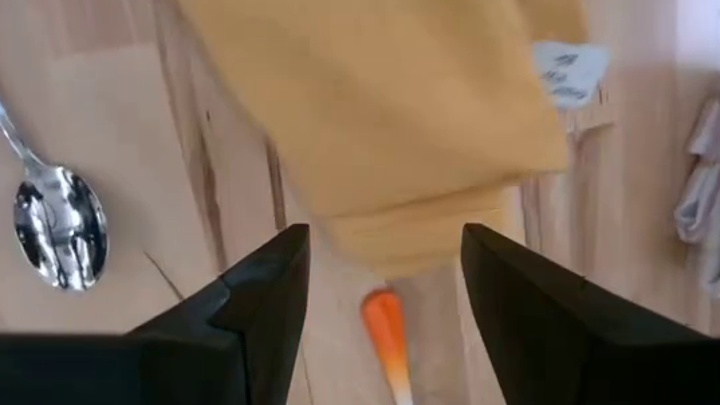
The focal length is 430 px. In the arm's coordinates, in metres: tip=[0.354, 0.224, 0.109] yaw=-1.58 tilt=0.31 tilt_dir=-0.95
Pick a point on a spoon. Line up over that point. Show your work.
Spoon: pixel (58, 231)
Spot straight below the gripper: (313, 168)
Error right in the picture ~ -0.111 m
Error up in the picture ~ -0.019 m
Picture right, in the arm's axes = (cos(yaw), sin(yaw)) = (cos(-1.58), sin(-1.58)) = (-0.009, -1.000)
Picture up, in the arm's axes = (-sin(yaw), cos(yaw)) = (1.000, -0.009)
Move = error right * picture right + error up * picture up = -0.111 * (-0.009, -1.000) + (-0.019) * (1.000, -0.009) = (-0.018, 0.111) m
New position = tip + move = (0.354, 0.224) + (-0.018, 0.111) = (0.336, 0.335) m
Length of the move = sqrt((-0.018)**2 + 0.111**2) = 0.112 m
Lined up already (within 0.02 m)? 0.112 >= 0.02, so no
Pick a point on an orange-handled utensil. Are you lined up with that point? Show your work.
Orange-handled utensil: pixel (384, 323)
Spot straight below the gripper: (313, 168)
Error right in the picture ~ 0.040 m
Error up in the picture ~ -0.094 m
Picture right, in the arm's axes = (cos(yaw), sin(yaw)) = (cos(-1.58), sin(-1.58)) = (-0.009, -1.000)
Picture up, in the arm's axes = (-sin(yaw), cos(yaw)) = (1.000, -0.009)
Move = error right * picture right + error up * picture up = 0.040 * (-0.009, -1.000) + (-0.094) * (1.000, -0.009) = (-0.094, -0.039) m
New position = tip + move = (0.354, 0.224) + (-0.094, -0.039) = (0.260, 0.185) m
Length of the move = sqrt((-0.094)**2 + (-0.039)**2) = 0.102 m
Lined up (within 0.02 m)? 0.102 >= 0.02, so no
